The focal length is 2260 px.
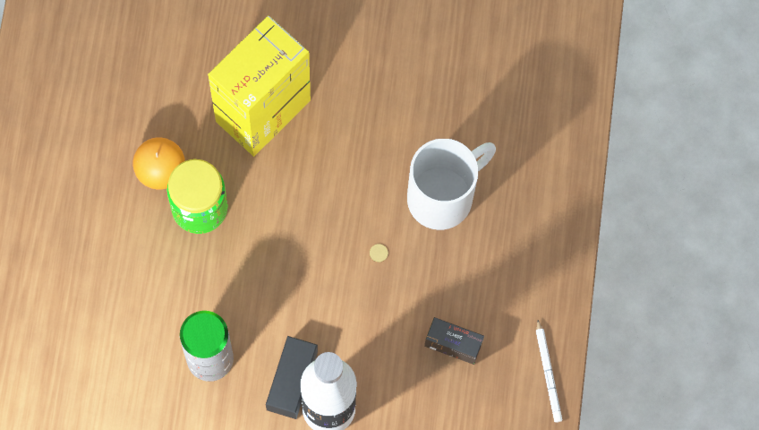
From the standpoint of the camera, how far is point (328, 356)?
2341mm

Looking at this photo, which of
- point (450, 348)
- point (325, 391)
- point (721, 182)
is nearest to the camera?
point (325, 391)

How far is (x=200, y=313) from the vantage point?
8.040ft

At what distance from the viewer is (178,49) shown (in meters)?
2.673

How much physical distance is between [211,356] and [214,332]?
0.025m

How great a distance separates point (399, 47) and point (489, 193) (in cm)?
20.7

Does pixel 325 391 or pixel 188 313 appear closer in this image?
pixel 325 391

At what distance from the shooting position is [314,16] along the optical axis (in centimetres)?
268.8

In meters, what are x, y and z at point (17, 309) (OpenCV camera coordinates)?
(-0.414, 0.108, 2.584)

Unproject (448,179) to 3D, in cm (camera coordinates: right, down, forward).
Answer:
(8.1, -4.1, 263.2)

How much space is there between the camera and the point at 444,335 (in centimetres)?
254.5

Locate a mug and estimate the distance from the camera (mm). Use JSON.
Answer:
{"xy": [445, 182], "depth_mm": 2631}

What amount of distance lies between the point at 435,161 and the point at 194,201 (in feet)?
0.944

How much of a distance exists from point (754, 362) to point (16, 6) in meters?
1.209

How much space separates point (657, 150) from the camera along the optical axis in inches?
130.88

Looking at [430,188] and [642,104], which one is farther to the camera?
[642,104]

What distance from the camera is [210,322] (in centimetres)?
244.7

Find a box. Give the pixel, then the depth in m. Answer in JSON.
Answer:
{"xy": [260, 85], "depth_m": 2.482}

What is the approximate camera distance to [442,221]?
2.586m
